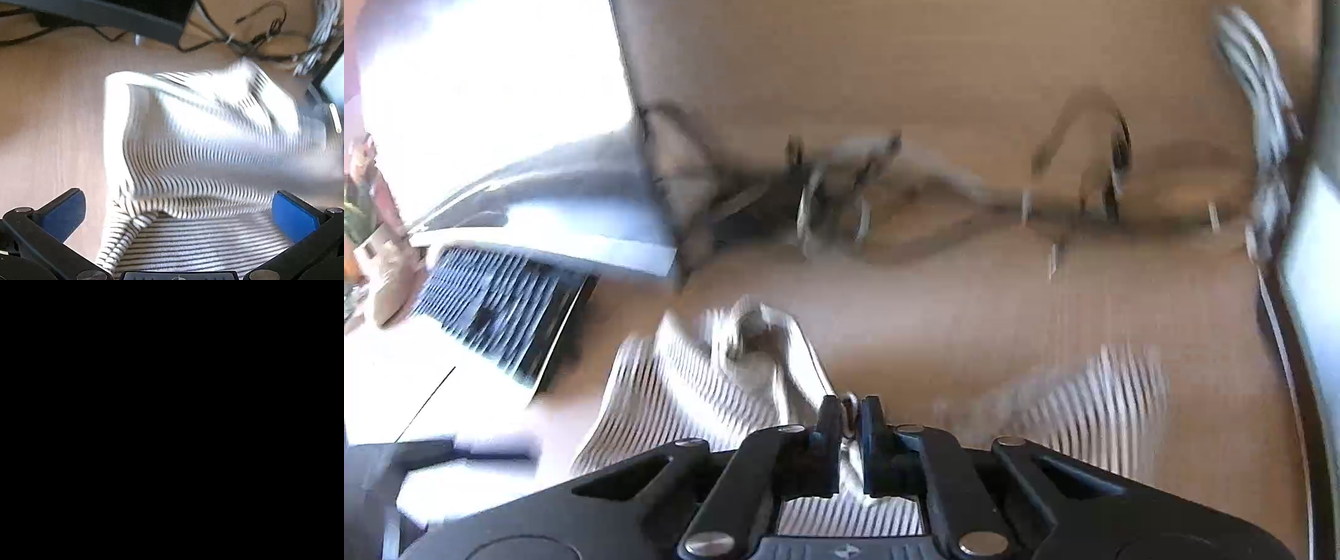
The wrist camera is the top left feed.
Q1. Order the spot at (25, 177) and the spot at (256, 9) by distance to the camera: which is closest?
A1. The spot at (25, 177)

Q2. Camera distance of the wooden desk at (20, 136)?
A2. 21.7 cm

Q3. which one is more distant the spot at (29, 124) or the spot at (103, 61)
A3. The spot at (103, 61)

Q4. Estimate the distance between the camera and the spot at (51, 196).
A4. 19.8 cm

